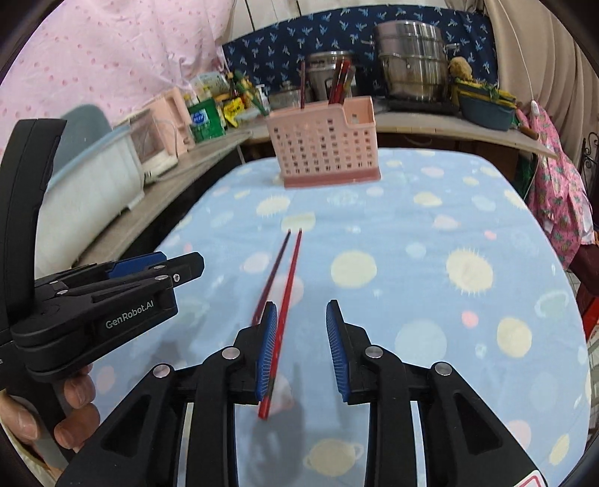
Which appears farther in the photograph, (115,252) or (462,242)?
(115,252)

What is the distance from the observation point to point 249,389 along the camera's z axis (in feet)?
0.207

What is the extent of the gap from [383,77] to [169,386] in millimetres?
1013

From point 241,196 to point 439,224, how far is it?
0.367 meters

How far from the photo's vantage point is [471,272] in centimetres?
20.8

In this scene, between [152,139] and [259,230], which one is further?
[152,139]

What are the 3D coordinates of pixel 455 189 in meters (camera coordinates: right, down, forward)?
(0.266, -0.107, 0.324)

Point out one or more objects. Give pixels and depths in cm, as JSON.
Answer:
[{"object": "red chopstick", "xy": [290, 285], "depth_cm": 26.0}, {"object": "dark chopstick", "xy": [275, 266], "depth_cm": 28.8}]

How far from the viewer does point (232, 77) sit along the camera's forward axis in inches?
35.42

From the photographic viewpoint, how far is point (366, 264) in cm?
25.7

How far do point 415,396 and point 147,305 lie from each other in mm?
115

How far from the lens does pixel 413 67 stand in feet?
1.717

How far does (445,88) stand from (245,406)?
1034 mm

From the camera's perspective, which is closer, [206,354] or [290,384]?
[290,384]

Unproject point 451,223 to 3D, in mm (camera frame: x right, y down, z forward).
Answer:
(207, -38, 268)

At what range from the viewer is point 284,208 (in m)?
0.383

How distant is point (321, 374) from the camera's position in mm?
180

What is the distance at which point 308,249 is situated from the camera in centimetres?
29.7
